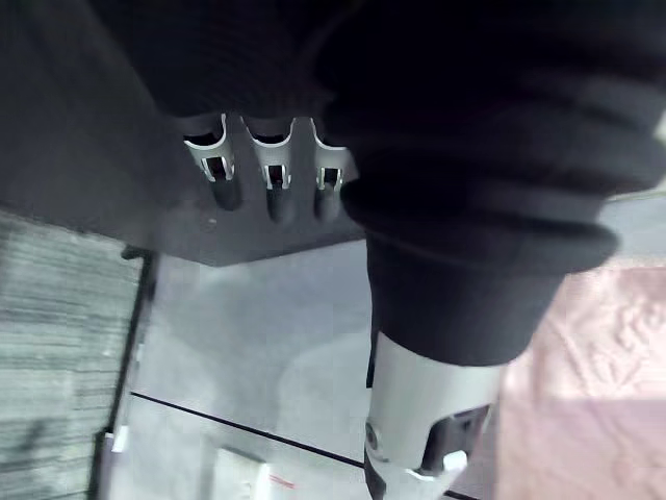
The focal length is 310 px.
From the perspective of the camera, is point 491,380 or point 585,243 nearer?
point 585,243

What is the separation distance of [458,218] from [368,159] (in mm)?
23

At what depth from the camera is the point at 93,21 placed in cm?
11.3

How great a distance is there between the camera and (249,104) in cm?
6.1

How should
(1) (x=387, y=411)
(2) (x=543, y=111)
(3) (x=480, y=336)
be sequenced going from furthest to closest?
(1) (x=387, y=411)
(3) (x=480, y=336)
(2) (x=543, y=111)

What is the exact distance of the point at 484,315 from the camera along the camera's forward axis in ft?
0.237

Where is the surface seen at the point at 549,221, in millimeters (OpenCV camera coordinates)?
(41, -8, 61)

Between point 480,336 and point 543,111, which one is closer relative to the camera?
point 543,111

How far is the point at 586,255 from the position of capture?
0.064m

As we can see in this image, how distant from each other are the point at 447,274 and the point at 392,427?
62mm

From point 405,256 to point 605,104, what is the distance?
0.042 metres

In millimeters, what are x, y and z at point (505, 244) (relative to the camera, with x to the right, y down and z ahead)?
(32, -3, 62)

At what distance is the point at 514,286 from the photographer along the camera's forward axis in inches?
2.69

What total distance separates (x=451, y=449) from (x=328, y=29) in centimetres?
11.3

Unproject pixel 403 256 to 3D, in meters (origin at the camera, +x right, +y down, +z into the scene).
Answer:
(0.014, -0.001, 0.071)

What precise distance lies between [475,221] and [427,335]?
0.109 ft

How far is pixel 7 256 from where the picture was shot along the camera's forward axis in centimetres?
48.6

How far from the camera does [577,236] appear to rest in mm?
62

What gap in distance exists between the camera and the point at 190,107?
0.068 m

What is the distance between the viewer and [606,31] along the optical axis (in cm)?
3.6

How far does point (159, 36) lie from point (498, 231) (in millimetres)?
69

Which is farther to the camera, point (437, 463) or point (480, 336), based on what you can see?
point (437, 463)

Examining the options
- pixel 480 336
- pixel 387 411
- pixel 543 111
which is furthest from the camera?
pixel 387 411
